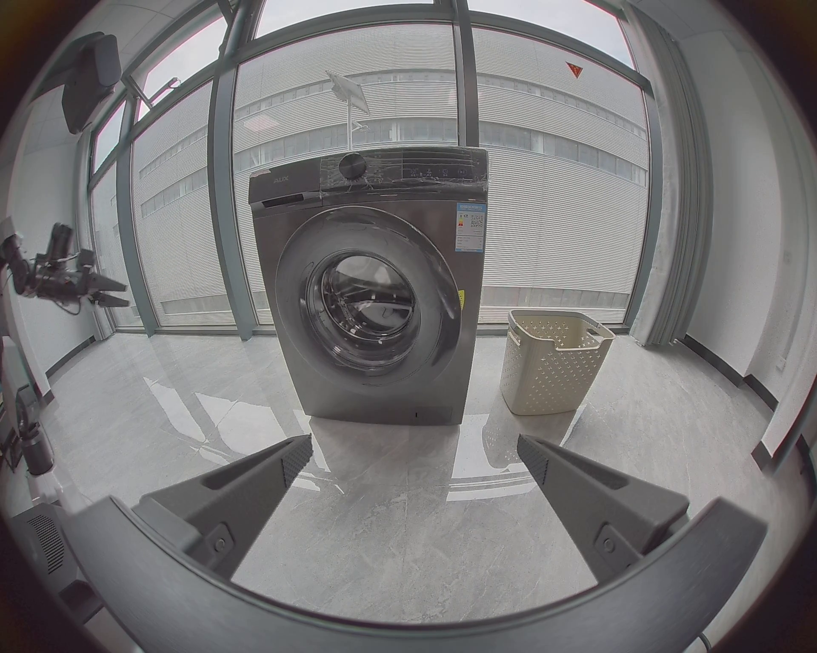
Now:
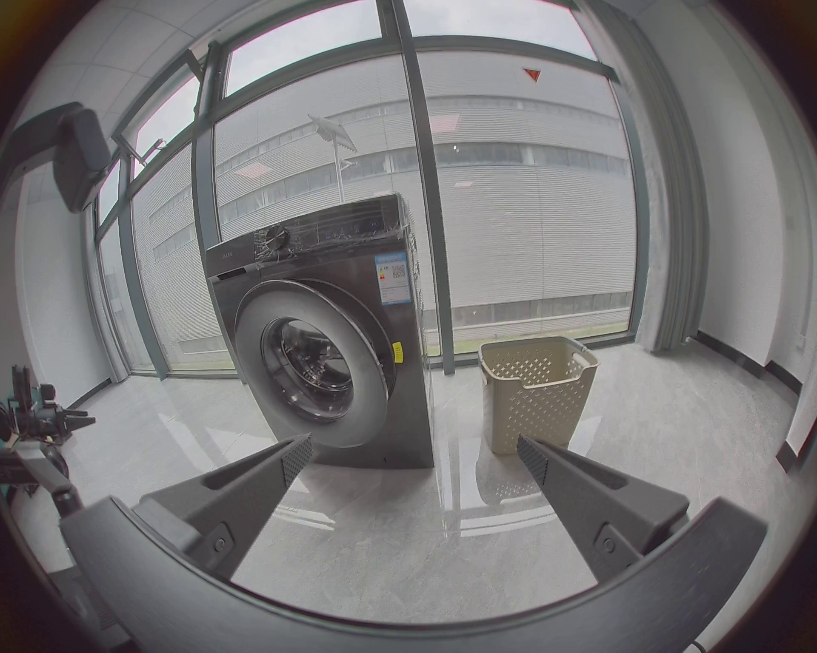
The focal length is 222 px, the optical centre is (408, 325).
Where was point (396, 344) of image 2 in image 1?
[460, 292]
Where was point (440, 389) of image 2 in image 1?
hidden
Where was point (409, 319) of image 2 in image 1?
[476, 269]
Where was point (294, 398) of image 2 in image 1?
[334, 345]
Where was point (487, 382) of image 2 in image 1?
[521, 343]
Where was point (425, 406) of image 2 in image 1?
[471, 358]
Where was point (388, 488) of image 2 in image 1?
[417, 444]
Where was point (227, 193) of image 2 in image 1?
[245, 135]
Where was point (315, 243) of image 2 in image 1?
[397, 179]
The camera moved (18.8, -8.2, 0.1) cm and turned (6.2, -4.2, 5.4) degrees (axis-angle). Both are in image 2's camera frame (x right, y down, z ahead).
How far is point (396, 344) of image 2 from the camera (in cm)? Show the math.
Match in image 1: (460, 292)
Lens distortion: small
Without the rotation = (460, 292) rotated by (-6.2, 4.2, -5.4) degrees = (475, 310)
Parallax in x = 475 - 396 = 79 px
Pixels from centre = 475 - 408 = 67 px
Depth = (focal length · move right - pixels from centre · move ahead) / parallax = (222 · 18.8 - 67 · 0.1) / 79 = (4173.6 - 6.7) / 79 = 4166.9 / 79 = 52.7 cm
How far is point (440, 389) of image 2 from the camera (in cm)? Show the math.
Match in image 1: hidden, so can't triangulate
Depth ≈ 114.9 cm
